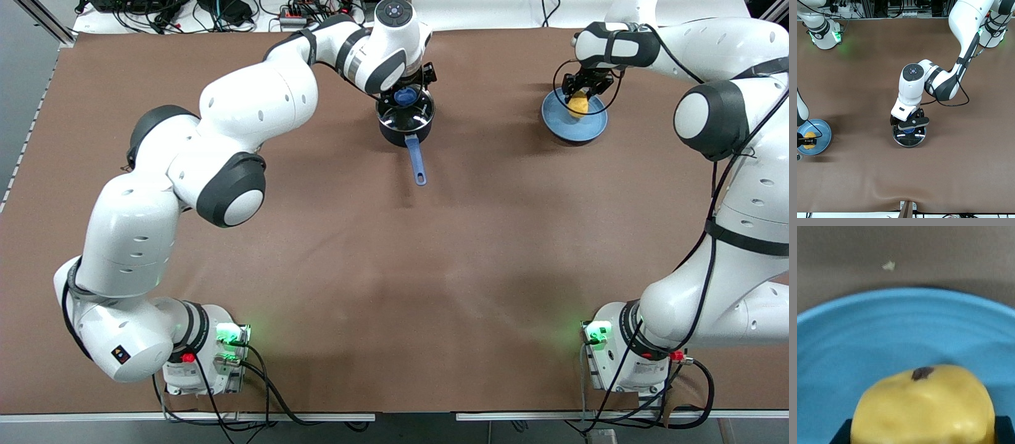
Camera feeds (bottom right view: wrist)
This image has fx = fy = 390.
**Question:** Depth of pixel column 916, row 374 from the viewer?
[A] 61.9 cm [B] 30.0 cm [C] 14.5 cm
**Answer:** [C] 14.5 cm

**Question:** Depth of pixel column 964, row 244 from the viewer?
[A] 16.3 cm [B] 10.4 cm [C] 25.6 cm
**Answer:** [A] 16.3 cm

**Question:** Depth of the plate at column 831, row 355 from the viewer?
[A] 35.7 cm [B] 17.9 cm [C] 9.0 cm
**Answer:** [B] 17.9 cm

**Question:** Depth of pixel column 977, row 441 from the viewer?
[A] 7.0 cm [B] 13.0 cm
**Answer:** [B] 13.0 cm

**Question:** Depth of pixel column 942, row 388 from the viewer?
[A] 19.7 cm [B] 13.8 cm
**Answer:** [B] 13.8 cm

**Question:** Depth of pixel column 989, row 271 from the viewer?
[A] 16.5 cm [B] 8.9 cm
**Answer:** [A] 16.5 cm

